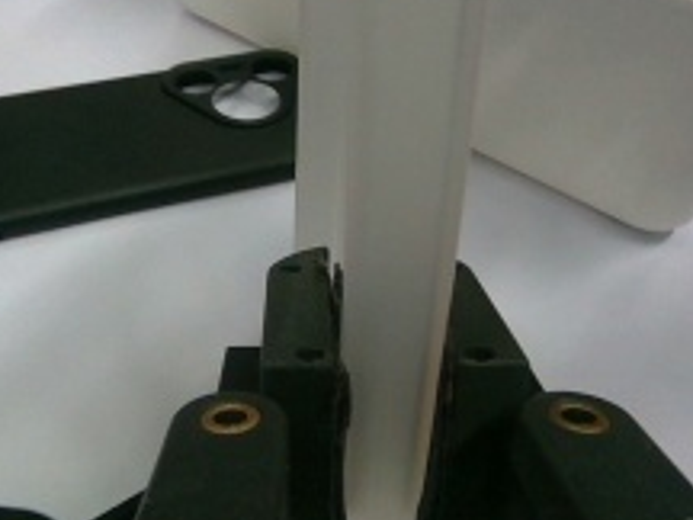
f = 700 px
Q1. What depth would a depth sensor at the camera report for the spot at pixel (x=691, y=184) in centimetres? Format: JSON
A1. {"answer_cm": 25.8}

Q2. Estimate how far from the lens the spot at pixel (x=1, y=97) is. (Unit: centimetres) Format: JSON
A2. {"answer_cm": 28.6}

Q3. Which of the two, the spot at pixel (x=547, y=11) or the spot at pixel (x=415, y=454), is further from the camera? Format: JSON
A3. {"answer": "spot at pixel (x=547, y=11)"}

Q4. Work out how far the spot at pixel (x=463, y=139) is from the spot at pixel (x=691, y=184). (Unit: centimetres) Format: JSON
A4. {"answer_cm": 22.1}

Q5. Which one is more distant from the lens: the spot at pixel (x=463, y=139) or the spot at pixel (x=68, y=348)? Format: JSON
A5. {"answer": "spot at pixel (x=68, y=348)"}

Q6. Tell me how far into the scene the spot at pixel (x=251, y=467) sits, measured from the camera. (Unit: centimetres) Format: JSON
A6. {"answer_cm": 6.5}

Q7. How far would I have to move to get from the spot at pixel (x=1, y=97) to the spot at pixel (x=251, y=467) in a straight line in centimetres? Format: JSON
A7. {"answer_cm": 27.4}

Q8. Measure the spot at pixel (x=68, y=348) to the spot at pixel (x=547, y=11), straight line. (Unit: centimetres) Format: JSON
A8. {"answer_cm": 19.5}

